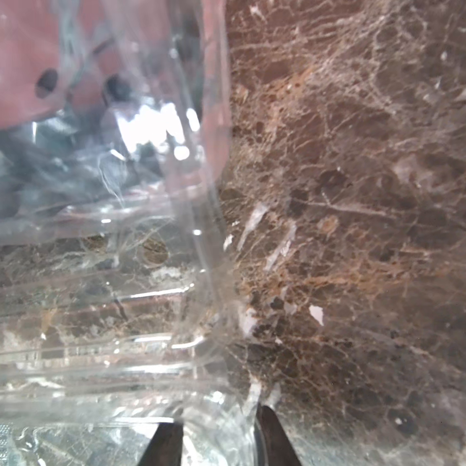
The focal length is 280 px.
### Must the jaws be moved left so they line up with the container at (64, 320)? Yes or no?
yes

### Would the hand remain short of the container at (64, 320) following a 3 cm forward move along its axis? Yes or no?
yes

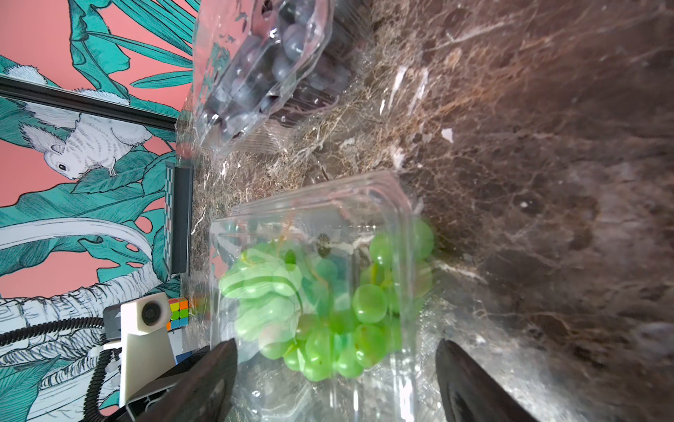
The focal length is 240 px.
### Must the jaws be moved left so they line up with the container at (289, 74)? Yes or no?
yes

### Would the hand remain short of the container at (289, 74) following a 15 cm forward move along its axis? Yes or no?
no

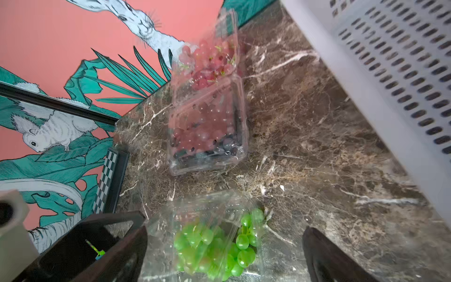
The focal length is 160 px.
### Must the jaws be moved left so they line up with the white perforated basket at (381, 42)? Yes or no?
no

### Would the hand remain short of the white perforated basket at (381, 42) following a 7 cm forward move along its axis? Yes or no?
yes

